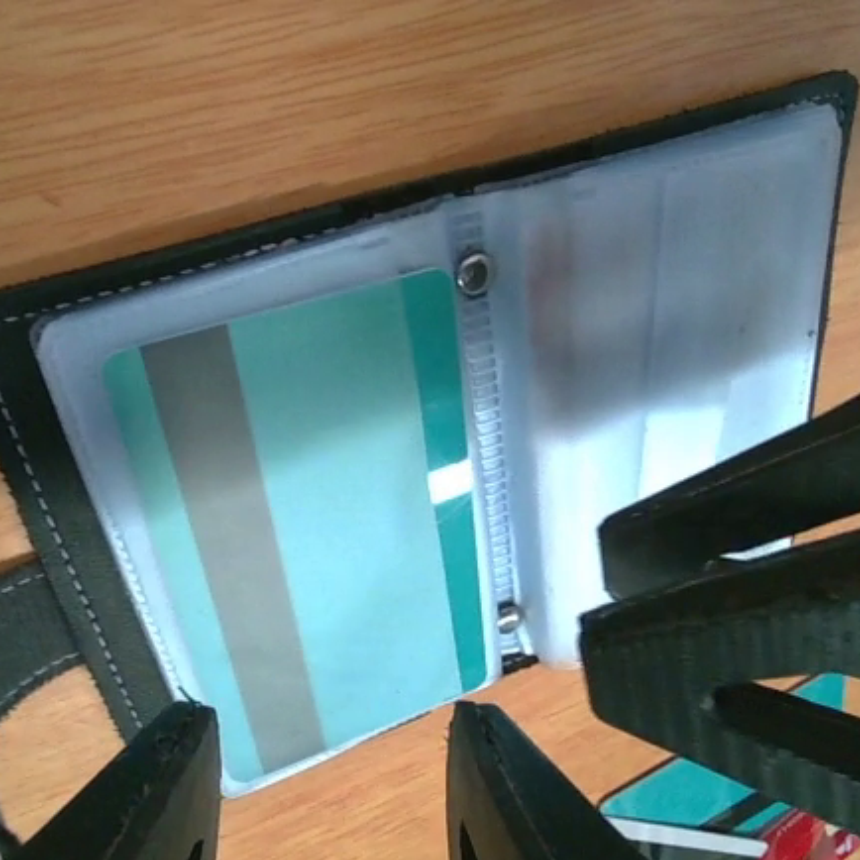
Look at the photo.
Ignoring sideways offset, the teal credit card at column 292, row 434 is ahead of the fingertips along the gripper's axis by 0.039 meters.
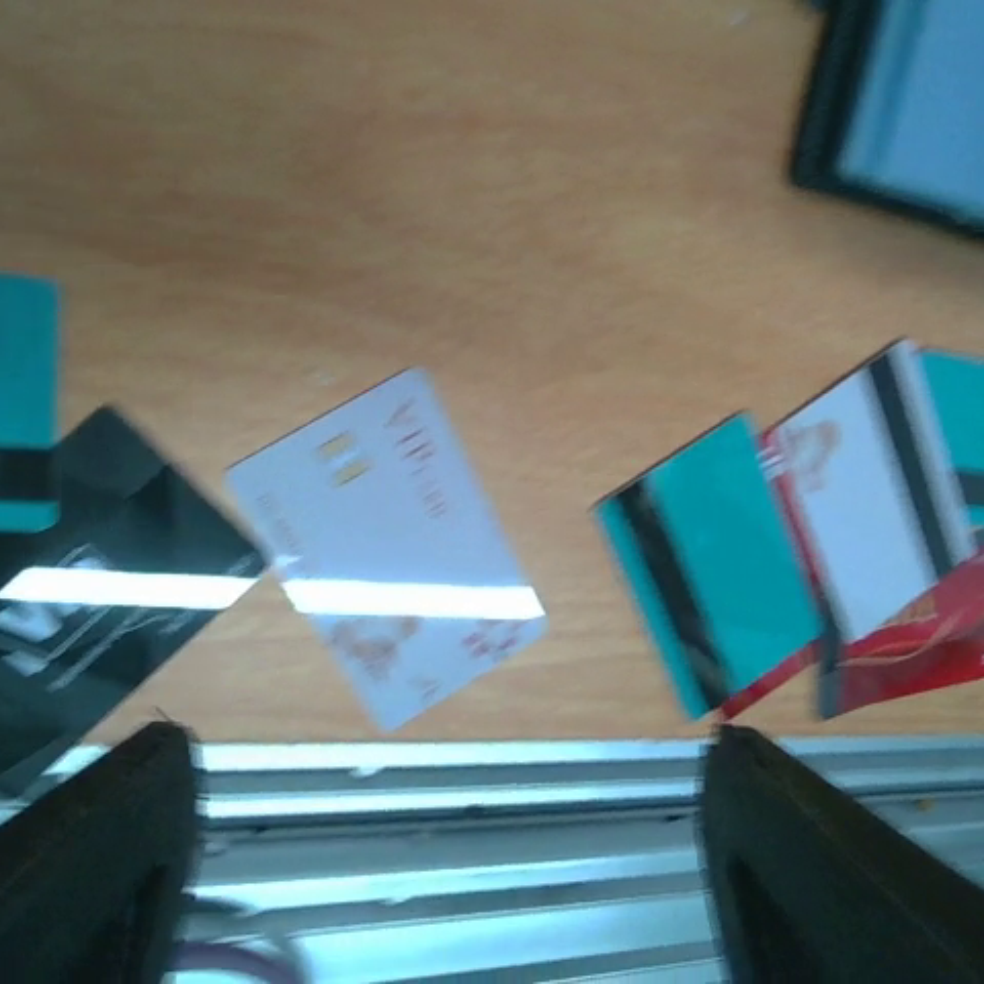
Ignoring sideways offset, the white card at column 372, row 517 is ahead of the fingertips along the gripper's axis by 0.107 meters.
